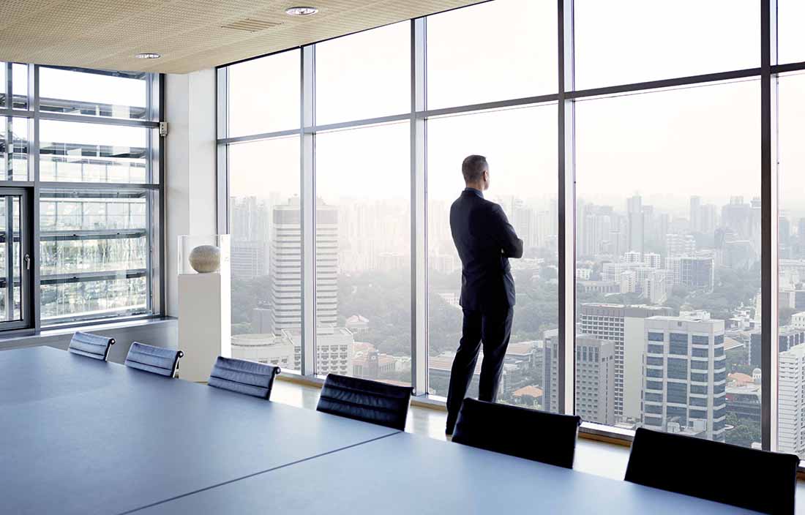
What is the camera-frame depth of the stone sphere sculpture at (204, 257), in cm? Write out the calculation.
Edge pixels: (188, 259), (220, 259)
Real span parallel to the image plane ~ 30.1 cm
Span in pixels = 220 - 188 = 32 px
Focal length ~ 750 px
Distance = focal length * real span / span in pixels = 750 * 30.1 / 32 = 705.5 cm
